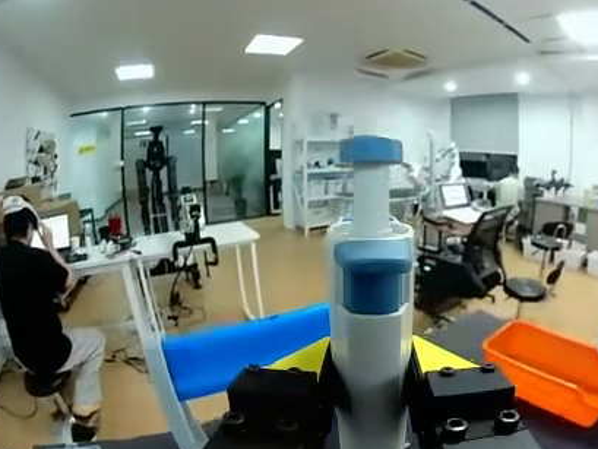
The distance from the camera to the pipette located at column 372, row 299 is 0.075 metres.
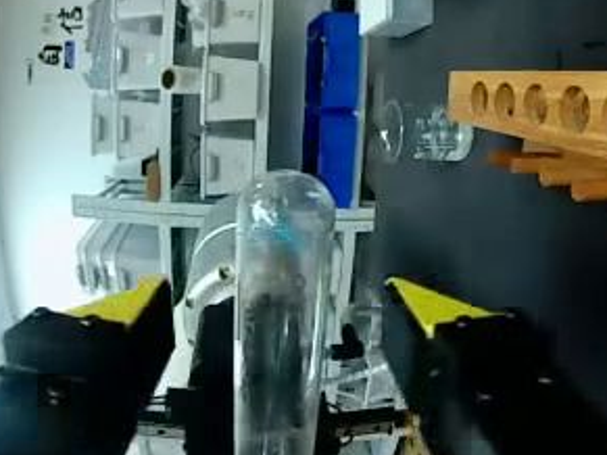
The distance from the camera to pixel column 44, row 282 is 2.536 metres.
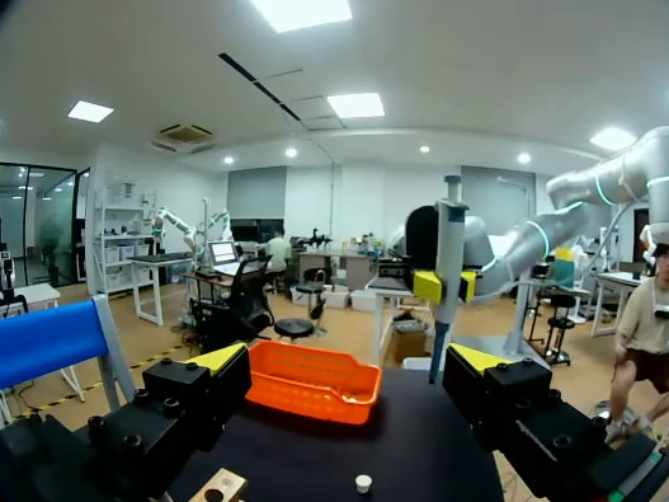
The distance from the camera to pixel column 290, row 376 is 0.599 metres.
